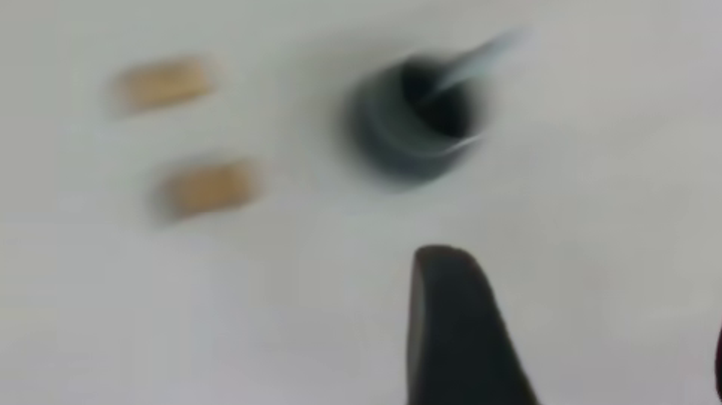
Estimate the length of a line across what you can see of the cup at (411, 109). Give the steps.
Real size ≈ 8.9 cm
Edges: (375, 73), (461, 159)
Apparent size = √((461 - 375)² + (159 - 73)²) = 122 px
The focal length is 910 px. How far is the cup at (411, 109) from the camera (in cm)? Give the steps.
Distance from the camera = focal length · real size / apparent size = 910 · 8.9 / 122 = 66.4 cm
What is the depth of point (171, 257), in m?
0.645
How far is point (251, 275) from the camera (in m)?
0.650
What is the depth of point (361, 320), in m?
0.652
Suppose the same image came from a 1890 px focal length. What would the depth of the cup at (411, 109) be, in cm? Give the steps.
Distance from the camera = focal length · real size / apparent size = 1890 · 8.9 / 122 = 137.9 cm
